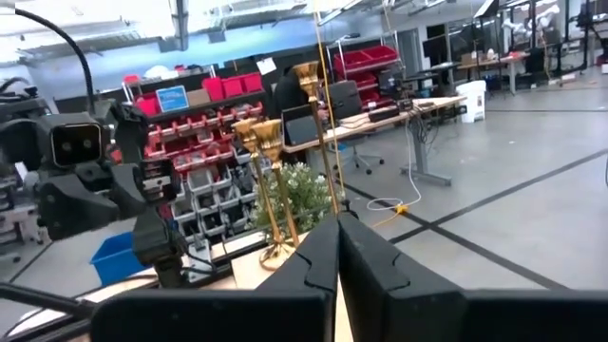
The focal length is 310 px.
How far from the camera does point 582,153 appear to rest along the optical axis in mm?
3020

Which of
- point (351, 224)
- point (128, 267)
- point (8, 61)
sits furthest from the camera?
point (8, 61)

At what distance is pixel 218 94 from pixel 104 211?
202.3 cm

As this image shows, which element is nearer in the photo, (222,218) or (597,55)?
(222,218)

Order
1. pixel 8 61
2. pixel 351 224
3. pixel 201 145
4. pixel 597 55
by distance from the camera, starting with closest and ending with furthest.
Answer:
pixel 351 224, pixel 201 145, pixel 8 61, pixel 597 55

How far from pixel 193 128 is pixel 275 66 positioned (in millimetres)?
3000

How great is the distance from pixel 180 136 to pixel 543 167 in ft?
10.78

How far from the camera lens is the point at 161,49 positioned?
465.8cm

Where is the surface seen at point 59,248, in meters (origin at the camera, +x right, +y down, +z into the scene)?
(-2.787, 0.878, 3.431)

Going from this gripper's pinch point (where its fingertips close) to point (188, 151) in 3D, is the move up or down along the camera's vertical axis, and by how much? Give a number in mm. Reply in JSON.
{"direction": "up", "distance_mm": 161}

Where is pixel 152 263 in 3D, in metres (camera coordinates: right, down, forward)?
(-0.317, 0.192, 0.631)

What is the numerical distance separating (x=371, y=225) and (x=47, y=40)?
4814mm

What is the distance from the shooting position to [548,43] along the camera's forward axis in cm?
525.5

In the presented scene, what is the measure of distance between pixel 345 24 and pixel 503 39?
290.7cm

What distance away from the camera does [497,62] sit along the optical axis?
18.487 ft

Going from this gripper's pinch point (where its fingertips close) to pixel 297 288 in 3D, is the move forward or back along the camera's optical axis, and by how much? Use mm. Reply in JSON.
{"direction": "back", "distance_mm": 52}

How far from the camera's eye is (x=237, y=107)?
7.300ft

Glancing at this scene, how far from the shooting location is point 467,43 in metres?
5.61

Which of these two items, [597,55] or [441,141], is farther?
[597,55]

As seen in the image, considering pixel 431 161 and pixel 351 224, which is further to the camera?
pixel 431 161

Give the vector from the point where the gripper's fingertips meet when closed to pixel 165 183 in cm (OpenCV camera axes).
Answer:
(-18.7, -0.2, 27.8)

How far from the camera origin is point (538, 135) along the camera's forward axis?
3.81 metres

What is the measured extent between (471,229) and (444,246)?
12.01 inches

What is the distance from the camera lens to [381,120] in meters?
2.61

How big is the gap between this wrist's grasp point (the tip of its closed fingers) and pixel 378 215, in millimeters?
2772

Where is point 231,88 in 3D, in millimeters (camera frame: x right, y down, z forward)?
(-528, -590, 2192)

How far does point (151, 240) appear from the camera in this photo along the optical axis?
0.61m
